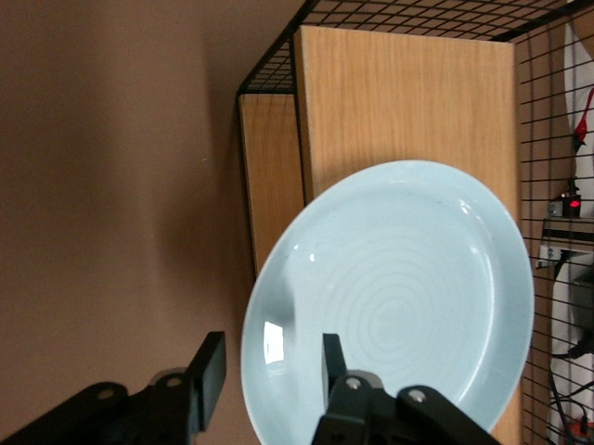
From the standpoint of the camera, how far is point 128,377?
0.31 meters

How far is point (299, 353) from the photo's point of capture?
18.8 centimetres

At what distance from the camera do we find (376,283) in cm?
20.3

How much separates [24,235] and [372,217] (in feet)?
0.85

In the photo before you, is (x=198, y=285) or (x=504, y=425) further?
(x=198, y=285)

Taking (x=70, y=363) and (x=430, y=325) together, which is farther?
(x=70, y=363)

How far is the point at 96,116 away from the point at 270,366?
0.24 meters

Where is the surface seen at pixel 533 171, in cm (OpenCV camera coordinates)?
(30.0, -6.7, 45.7)

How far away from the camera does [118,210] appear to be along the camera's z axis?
29.4cm

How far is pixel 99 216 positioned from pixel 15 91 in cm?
10.8

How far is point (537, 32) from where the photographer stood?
460mm

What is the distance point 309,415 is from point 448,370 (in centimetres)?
9.8

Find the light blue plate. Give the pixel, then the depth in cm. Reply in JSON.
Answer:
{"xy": [399, 298], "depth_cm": 21.0}

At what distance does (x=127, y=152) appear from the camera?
29.4 centimetres

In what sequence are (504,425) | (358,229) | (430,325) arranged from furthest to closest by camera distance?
1. (504,425)
2. (430,325)
3. (358,229)

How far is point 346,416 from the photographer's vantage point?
9.4 cm

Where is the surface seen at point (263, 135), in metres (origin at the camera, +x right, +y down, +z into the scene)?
(-0.034, -0.082, 0.335)

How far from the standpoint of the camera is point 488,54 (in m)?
0.24
